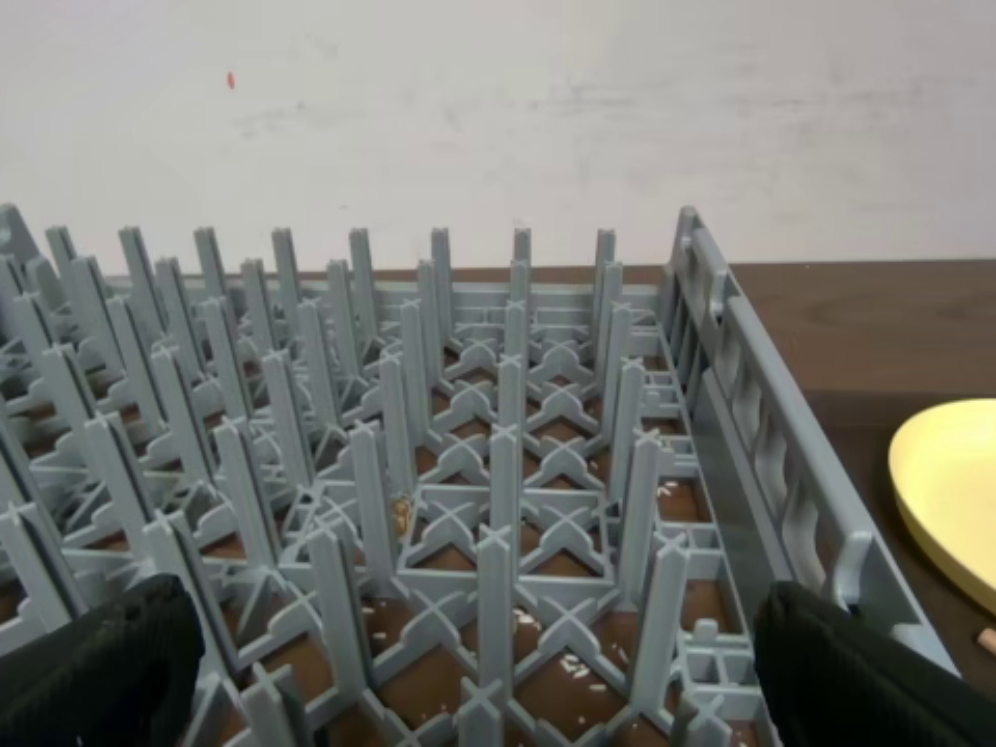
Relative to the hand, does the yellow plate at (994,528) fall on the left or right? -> right
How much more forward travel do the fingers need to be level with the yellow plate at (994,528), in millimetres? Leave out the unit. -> 185
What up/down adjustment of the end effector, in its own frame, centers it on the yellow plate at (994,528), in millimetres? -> 134 down
